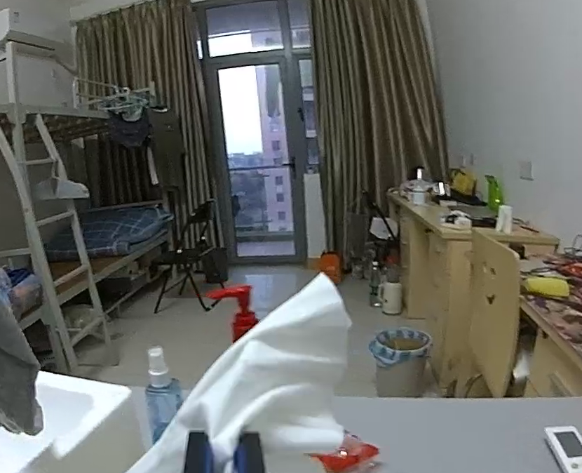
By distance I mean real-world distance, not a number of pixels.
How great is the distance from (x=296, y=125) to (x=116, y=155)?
5.626ft

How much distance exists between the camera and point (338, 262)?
11.417ft

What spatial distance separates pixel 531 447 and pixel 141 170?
394.6cm

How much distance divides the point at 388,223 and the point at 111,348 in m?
2.104

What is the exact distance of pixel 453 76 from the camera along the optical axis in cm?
310.5

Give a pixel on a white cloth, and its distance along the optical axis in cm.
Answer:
(271, 376), 13.2 cm

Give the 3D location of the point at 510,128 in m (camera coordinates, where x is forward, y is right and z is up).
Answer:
(2.148, 1.232, 0.661)

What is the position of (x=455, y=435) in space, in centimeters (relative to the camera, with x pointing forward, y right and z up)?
(44.2, 20.2, -21.9)

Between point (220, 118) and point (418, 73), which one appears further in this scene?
point (220, 118)

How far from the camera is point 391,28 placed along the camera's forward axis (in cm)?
347.0

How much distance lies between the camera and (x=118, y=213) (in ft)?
11.733

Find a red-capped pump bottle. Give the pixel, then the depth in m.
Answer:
(244, 314), 0.378 m

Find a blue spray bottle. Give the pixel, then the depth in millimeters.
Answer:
(163, 394), 414 millimeters

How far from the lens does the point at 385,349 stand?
169.0 centimetres

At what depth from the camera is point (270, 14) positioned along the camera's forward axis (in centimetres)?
372.5

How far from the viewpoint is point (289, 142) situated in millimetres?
3923

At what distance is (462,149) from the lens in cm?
312.5

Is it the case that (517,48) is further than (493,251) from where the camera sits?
Yes

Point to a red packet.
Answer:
(345,453)

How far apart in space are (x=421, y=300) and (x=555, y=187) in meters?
1.139

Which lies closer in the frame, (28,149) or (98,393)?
(98,393)
